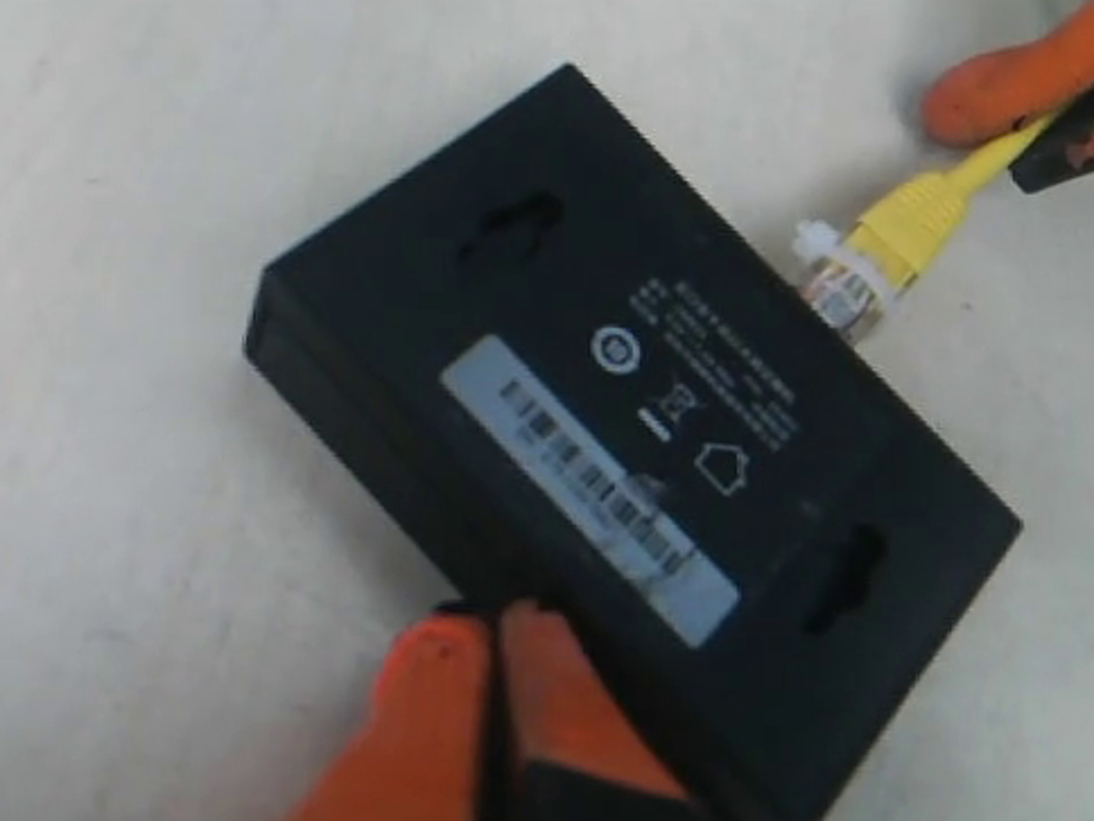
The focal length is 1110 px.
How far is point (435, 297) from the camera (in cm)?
12.1
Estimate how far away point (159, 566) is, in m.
0.13
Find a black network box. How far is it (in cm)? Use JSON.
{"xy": [595, 408], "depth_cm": 12.1}
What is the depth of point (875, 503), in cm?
12.9
